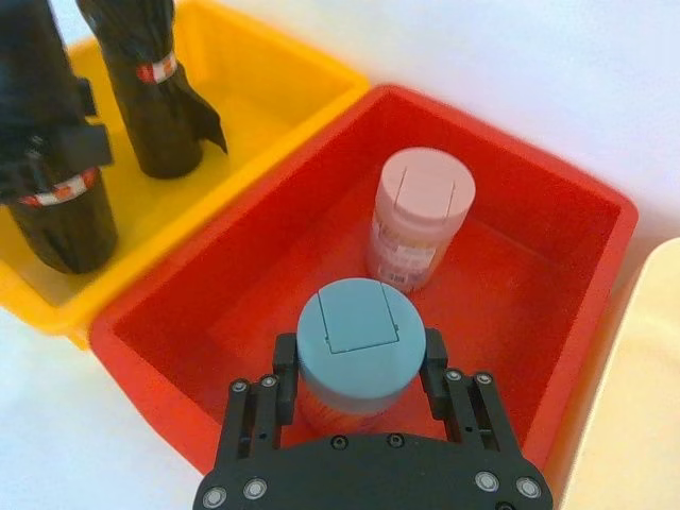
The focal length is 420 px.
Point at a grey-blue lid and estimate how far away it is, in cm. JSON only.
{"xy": [356, 334], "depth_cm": 15.4}
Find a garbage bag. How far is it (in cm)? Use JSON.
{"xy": [48, 207], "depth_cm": 20.4}
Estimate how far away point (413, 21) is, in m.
0.269
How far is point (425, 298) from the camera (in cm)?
27.1
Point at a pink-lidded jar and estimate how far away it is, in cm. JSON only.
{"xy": [422, 211], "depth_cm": 20.6}
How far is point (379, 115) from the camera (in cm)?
28.8
